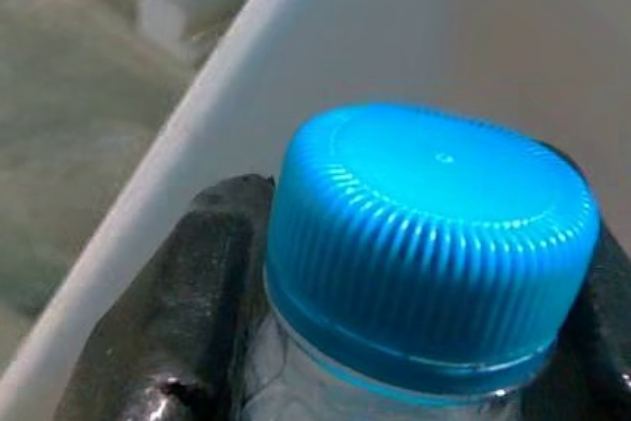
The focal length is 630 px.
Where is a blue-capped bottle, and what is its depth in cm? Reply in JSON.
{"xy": [434, 235], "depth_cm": 5.6}
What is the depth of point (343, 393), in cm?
6.2
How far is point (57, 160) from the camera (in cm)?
39.2
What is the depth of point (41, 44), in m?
0.365
